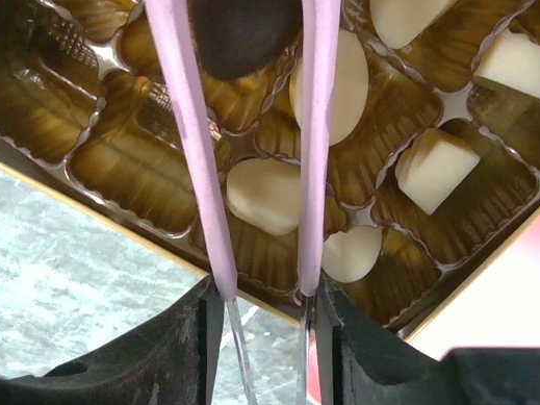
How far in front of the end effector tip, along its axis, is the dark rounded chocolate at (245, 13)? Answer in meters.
0.045
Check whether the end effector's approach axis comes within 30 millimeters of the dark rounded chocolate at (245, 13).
No.
